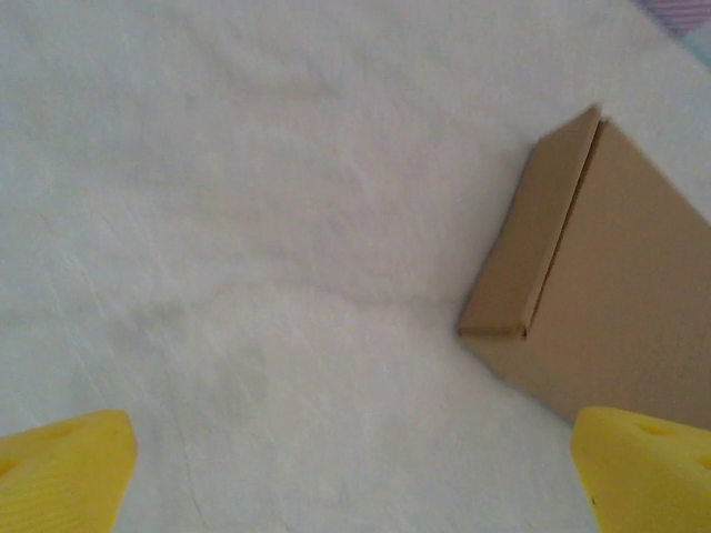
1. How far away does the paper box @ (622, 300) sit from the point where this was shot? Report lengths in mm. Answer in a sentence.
The estimated depth of the paper box @ (622, 300) from the camera is 252 millimetres.
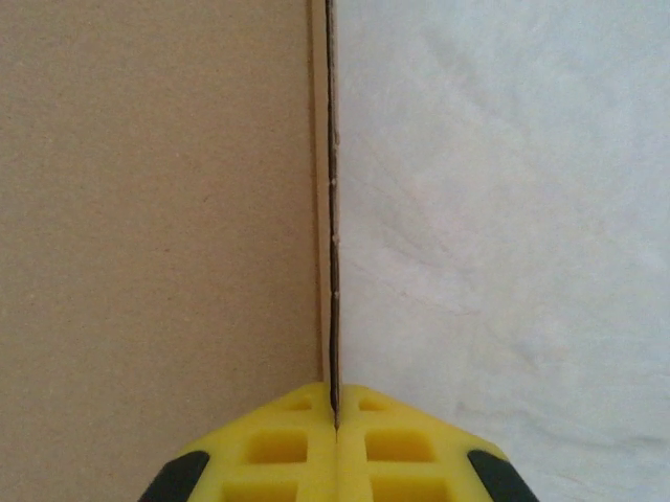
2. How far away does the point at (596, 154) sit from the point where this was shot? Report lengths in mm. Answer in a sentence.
The estimated depth of the point at (596, 154) from the camera is 168 millimetres.
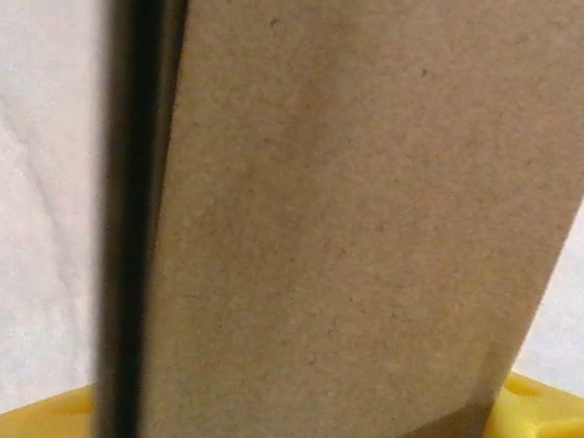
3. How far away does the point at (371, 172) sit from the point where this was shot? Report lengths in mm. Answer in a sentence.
The estimated depth of the point at (371, 172) from the camera is 62 millimetres.
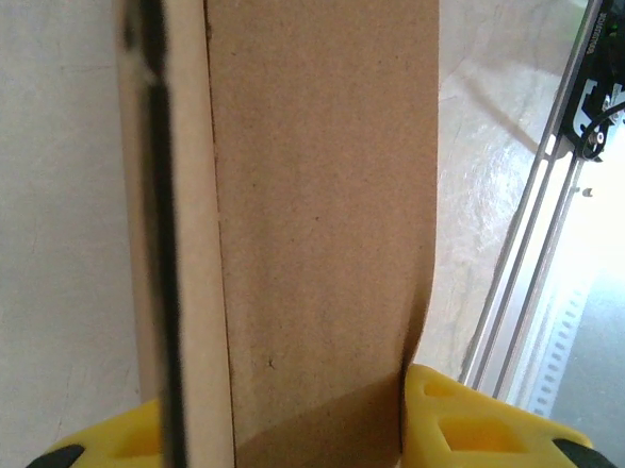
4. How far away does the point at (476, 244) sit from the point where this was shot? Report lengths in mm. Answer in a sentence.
The estimated depth of the point at (476, 244) from the camera is 331 millimetres.
